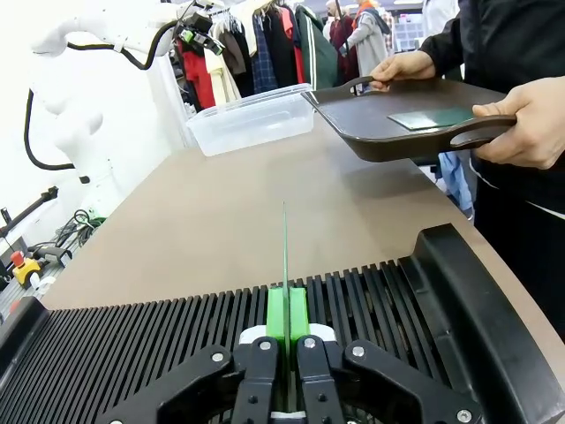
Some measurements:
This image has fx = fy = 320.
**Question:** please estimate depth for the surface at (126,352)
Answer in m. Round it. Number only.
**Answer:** 0.23

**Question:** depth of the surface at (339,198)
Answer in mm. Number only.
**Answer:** 428

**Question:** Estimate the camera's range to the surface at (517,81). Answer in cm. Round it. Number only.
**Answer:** 31

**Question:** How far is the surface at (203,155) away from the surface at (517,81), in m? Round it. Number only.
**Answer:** 0.75

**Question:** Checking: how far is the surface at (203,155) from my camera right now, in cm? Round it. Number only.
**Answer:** 84

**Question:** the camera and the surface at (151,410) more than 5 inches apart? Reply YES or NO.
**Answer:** NO.

